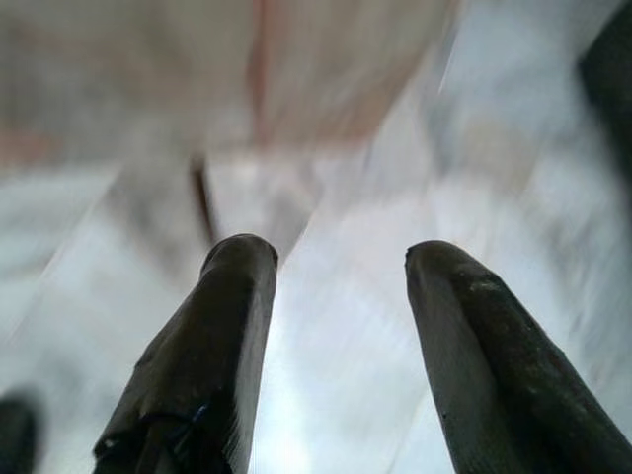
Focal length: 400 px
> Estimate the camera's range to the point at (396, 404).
About 26.3 inches from the camera.
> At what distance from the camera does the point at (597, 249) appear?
Depth: 32.5 inches.
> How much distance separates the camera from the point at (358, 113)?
Somewhere near 15.7 inches.
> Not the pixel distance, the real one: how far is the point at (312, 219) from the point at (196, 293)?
Around 24.4 inches.
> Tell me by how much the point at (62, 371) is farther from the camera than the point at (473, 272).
by 19.6 inches
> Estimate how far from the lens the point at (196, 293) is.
2.9 inches or so.
